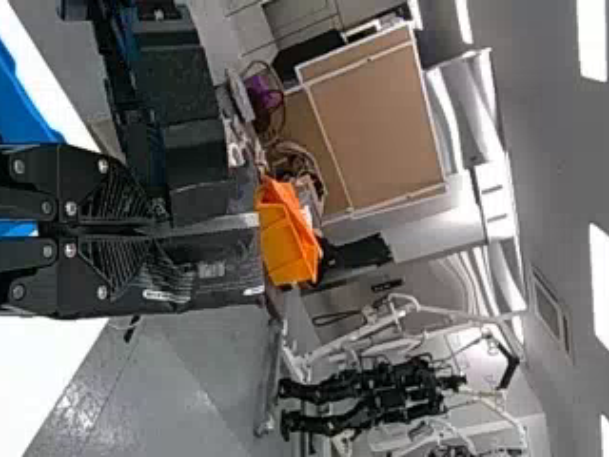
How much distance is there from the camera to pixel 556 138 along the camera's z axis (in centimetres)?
356.6

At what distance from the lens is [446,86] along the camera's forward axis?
4.08 metres

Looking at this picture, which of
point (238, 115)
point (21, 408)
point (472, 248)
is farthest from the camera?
point (472, 248)

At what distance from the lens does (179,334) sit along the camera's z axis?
7.146ft

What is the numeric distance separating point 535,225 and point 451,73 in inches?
76.26

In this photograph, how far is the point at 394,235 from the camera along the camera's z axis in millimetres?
5295

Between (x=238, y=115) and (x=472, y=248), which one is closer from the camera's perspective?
(x=238, y=115)

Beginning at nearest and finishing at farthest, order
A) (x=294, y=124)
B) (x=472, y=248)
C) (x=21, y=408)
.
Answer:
(x=21, y=408) → (x=294, y=124) → (x=472, y=248)

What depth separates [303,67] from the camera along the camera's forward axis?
3.27 metres

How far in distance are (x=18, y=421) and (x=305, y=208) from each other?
128.6 cm

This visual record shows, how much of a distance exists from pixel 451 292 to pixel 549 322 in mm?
1119

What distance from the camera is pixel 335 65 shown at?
10.743 ft

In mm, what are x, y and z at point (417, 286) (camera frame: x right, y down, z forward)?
(1412, 730, 5277)

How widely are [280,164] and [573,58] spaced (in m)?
2.22

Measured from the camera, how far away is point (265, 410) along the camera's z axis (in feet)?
9.28

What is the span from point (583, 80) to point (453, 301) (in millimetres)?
3138

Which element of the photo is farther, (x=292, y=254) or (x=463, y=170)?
(x=463, y=170)

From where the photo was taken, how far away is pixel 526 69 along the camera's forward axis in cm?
371.4

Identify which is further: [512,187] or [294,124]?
[512,187]

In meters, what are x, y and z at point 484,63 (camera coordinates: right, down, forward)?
(1.701, -1.567, 3.994)

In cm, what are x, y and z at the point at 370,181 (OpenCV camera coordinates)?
(58.0, -41.8, 374.2)

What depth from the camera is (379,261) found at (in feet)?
16.93

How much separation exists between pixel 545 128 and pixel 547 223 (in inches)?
42.96
